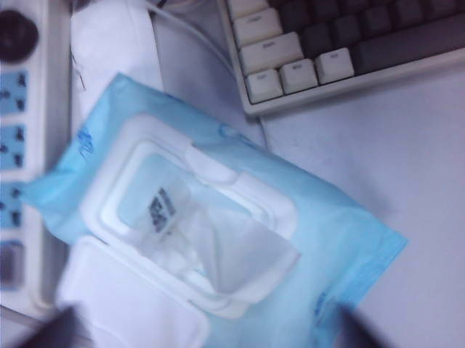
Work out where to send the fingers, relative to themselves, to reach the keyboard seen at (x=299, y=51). Right by 4.8 cm, up by 4.5 cm, forward by 16.7 cm
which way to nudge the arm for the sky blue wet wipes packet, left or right Right
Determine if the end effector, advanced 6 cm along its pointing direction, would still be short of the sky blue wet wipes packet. Yes
